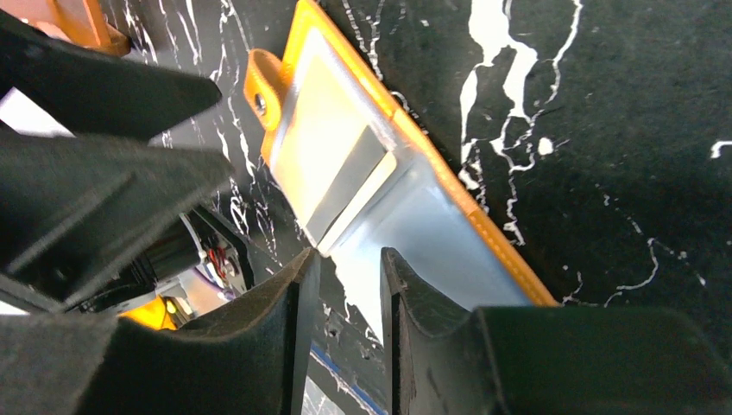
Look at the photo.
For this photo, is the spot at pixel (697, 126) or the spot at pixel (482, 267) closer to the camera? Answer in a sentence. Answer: The spot at pixel (697, 126) is closest.
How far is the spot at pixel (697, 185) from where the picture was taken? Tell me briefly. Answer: Maybe 81 mm.
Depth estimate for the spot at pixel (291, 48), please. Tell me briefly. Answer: About 154 mm from the camera.
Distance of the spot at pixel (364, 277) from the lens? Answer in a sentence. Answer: I'd say 186 mm.
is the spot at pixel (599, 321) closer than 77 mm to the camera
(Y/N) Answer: Y
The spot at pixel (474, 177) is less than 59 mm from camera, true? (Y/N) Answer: N
